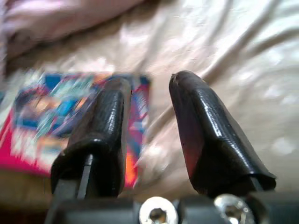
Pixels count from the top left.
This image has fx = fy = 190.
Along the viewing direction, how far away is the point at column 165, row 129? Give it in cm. I'd say 24.8 centimetres.
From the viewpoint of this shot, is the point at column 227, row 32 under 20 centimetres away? no
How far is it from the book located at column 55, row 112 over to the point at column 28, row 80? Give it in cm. The distance is about 8.6 centimetres.
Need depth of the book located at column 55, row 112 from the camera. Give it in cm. Looks like 27.2 centimetres.
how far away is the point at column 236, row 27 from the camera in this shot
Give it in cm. The depth is 31.1 centimetres.
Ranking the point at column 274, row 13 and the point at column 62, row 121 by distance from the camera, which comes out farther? I'd go with the point at column 274, row 13.
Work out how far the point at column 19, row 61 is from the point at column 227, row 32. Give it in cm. Roughly 36.1 centimetres.
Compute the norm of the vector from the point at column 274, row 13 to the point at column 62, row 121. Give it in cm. It comes to 38.3 centimetres.
